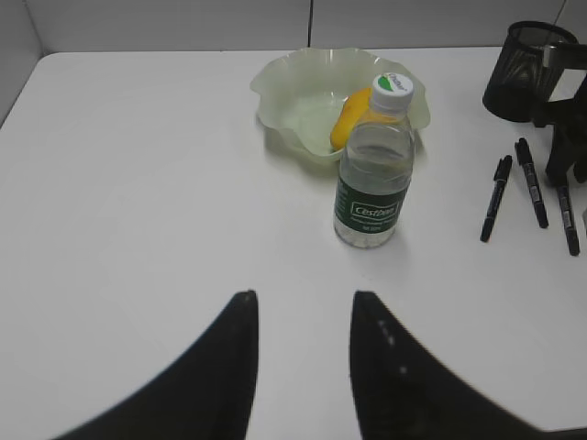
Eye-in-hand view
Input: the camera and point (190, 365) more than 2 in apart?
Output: yes
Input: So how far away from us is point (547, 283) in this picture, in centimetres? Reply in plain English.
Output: In camera coordinates, point (547, 283) has a depth of 42.3 cm.
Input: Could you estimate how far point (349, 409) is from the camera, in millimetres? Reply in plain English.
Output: The camera sees point (349, 409) at a depth of 336 mm.
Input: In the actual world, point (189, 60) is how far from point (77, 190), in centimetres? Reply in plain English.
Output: The distance from point (189, 60) to point (77, 190) is 28.5 cm.
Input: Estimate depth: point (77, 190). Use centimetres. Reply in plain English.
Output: From the lens, point (77, 190) is about 47.8 cm away.
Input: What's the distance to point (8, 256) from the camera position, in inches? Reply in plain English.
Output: The depth of point (8, 256) is 16.4 in.
